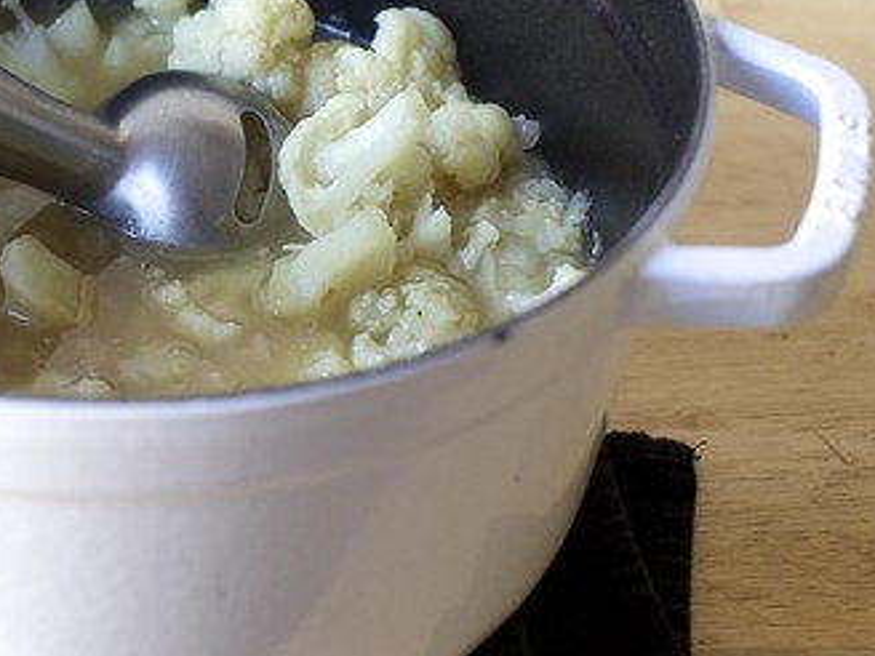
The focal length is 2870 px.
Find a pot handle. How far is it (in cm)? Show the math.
Location: (820, 222)
Endpoints: (729, 324), (822, 60)
Apparent size = √((822 - 729)² + (324 - 60)²) = 280 px
Physical size ≈ 5.5 cm
Distance = focal length · physical size / apparent size = 2870 · 5.5 / 280 = 56.4 cm
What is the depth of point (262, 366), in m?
0.65
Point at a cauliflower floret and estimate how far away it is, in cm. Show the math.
Location: (356, 161)
Endpoints: (284, 193), (428, 121)
Apparent size = √((428 - 284)² + (193 - 121)²) = 161 px
Physical size ≈ 3.8 cm
Distance = focal length · physical size / apparent size = 2870 · 3.8 / 161 = 67.7 cm
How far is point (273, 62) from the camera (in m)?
0.73
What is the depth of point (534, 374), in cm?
54.2
